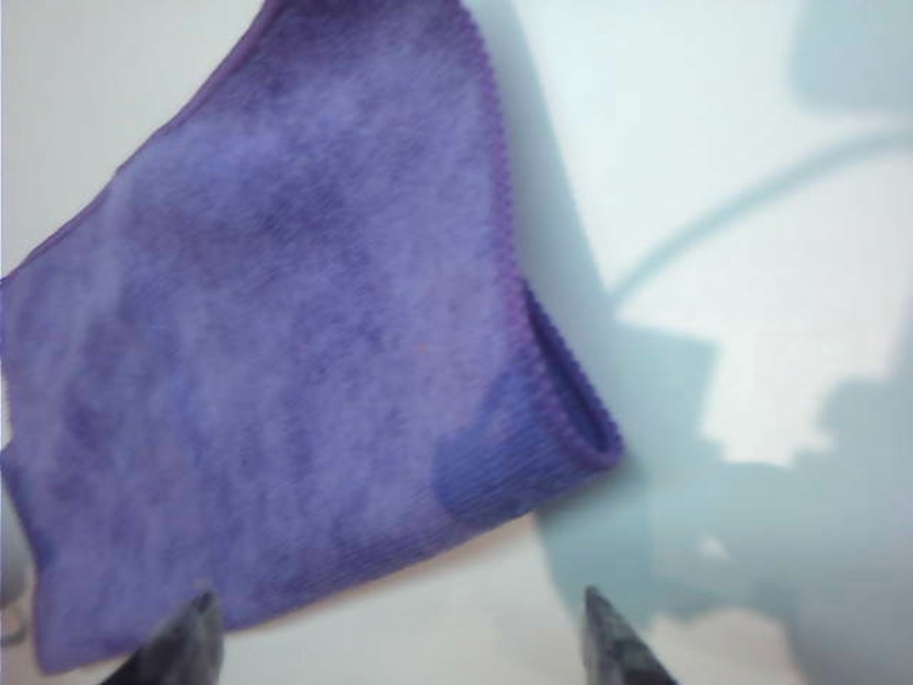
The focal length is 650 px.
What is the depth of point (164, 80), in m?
0.223
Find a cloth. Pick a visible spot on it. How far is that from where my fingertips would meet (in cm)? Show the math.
Where the fingertips would meet: at (404, 593), depth ≈ 9.6 cm
Cloth: at (290, 371), depth ≈ 19.0 cm
Forward = object depth − fingertip depth = 19.0 − 9.6 = 9.4 cm
Right of the fingertips ≈ -4.2 cm
Down from the fingertips ≈ -2.8 cm
Distance = √(forward² + right² + down²) = √(9.4² + (-4.2)² + (-2.8)²) = 10.7 cm
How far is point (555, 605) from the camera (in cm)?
15.9
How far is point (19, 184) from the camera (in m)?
0.294
